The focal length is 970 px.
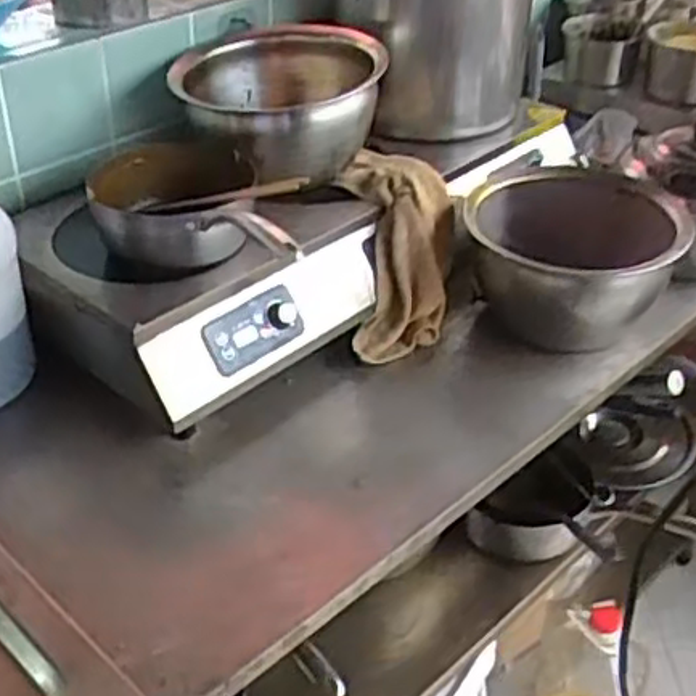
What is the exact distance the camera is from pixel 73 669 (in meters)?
0.74

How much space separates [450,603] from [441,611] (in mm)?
19

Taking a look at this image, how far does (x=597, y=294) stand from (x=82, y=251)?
23.78 inches

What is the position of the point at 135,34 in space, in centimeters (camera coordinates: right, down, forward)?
(-27.8, -41.2, 125.8)

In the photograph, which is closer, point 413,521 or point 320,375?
point 413,521

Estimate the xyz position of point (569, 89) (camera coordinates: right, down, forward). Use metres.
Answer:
(0.369, -0.431, 1.621)

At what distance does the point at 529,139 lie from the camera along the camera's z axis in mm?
1382

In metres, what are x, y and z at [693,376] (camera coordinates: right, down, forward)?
(0.543, 0.045, 1.554)

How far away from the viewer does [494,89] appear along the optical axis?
1.43m

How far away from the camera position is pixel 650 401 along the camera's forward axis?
1.42 metres

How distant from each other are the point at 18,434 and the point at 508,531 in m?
0.67

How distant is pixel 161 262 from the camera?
1.11 meters

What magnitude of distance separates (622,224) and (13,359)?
0.80m

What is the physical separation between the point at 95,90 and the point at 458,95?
0.50m

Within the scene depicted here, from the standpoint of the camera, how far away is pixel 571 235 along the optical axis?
1.29m

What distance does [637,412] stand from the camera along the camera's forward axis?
4.695ft

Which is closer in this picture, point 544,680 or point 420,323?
point 420,323

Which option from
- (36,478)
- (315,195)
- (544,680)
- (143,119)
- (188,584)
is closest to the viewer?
(188,584)

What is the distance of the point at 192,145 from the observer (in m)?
1.18

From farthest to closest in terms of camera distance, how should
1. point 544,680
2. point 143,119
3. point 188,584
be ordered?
1. point 544,680
2. point 143,119
3. point 188,584

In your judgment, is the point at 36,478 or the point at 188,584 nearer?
the point at 188,584

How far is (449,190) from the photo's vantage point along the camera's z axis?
129.8cm

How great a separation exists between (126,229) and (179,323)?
0.414 ft
